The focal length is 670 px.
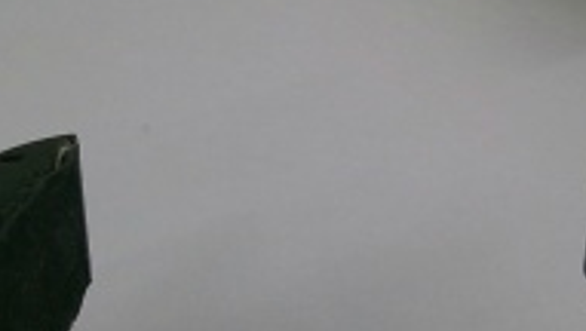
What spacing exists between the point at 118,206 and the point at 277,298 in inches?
2.09

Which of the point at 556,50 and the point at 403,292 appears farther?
the point at 556,50

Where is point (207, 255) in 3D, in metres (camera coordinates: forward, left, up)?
(0.182, 0.023, -0.025)

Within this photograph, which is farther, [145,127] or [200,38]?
[200,38]

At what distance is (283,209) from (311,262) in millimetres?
19

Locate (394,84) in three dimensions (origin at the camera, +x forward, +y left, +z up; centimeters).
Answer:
(23.7, -3.6, 2.9)

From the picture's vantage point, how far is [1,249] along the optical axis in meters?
0.075

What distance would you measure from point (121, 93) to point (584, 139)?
15.8 cm

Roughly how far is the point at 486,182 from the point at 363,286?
0.058 m

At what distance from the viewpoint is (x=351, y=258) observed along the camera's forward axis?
0.187 meters

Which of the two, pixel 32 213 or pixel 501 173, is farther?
pixel 501 173

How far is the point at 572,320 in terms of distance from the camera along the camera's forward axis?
182 millimetres

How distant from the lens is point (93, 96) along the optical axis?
0.216 metres

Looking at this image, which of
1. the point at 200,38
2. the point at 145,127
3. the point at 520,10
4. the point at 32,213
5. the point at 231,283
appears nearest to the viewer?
the point at 32,213

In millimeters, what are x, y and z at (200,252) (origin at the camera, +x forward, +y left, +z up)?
(183, 25, -24)

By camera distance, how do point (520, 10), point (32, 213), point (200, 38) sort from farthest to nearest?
1. point (520, 10)
2. point (200, 38)
3. point (32, 213)

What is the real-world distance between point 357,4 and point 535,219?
112 millimetres

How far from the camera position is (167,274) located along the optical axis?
0.581 feet

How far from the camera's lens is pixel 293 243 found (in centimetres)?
18.8

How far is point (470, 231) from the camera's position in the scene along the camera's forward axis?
0.198 meters

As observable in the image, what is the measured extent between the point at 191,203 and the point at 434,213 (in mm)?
72

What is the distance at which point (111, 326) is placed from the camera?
6.52 inches

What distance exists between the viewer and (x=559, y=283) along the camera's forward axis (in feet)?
0.621
